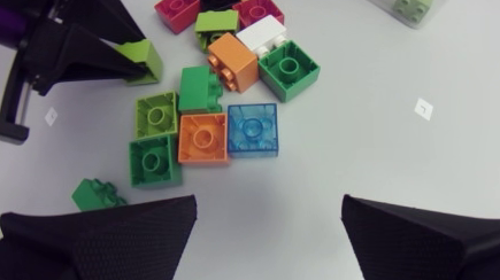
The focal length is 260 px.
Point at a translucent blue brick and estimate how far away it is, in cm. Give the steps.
Location: (253, 118)
Edges: (251, 105), (253, 157)
Size in pixels = √((253 − 251)² + (157 − 105)²) = 52 px
Real size ≈ 3.4 cm
Distance = focal length × real size ÷ size in pixels = 260 × 3.4 ÷ 52 = 17.0 cm
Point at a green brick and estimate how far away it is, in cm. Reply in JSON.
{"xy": [199, 80], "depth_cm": 16.4}
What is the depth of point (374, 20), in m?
0.22
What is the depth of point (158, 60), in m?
0.19
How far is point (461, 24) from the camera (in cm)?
22.0
